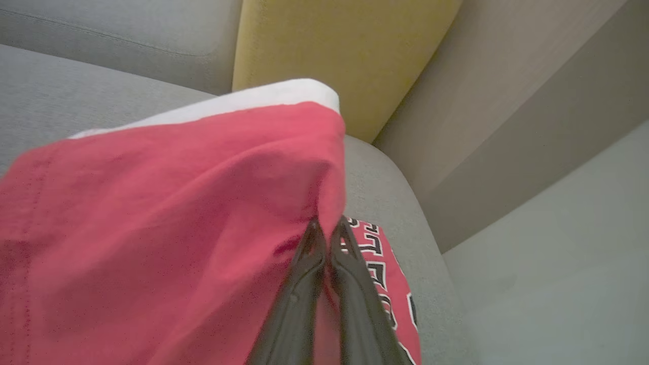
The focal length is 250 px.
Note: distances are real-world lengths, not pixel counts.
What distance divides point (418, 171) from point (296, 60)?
27.5cm

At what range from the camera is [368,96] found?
1.462 ft

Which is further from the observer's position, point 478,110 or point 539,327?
point 539,327

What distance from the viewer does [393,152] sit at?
0.51m

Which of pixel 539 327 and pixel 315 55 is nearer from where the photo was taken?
pixel 315 55

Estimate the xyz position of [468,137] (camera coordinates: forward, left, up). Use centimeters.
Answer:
(36.9, -21.4, 9.8)

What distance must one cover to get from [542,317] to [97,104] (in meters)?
0.71

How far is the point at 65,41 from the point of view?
35.1 cm

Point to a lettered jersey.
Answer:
[390, 283]

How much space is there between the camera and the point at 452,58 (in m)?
0.40

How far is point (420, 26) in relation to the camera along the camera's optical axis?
367mm

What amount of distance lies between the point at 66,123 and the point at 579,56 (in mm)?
520

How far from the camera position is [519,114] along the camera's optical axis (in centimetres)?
31.7

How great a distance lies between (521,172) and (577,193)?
0.416 feet

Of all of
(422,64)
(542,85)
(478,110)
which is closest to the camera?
(542,85)

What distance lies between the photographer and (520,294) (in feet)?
1.55

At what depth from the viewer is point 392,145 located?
0.51 metres

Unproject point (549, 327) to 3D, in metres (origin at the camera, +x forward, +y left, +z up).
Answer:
(0.412, -0.388, -0.216)
